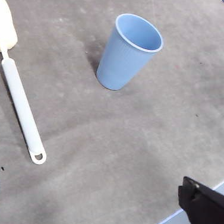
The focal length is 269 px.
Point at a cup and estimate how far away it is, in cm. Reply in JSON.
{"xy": [127, 51], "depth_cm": 40.2}
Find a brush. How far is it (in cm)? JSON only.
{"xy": [18, 96], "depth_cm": 36.9}
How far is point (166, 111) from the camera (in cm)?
50.8
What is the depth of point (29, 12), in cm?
50.6
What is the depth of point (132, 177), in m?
0.398
